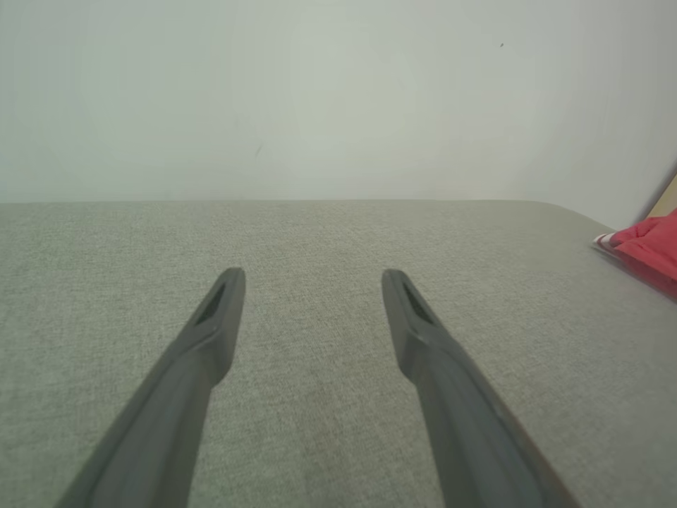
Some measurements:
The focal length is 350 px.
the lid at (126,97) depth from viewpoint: no lid in view
the white wall at (272,98) depth: 17.8in
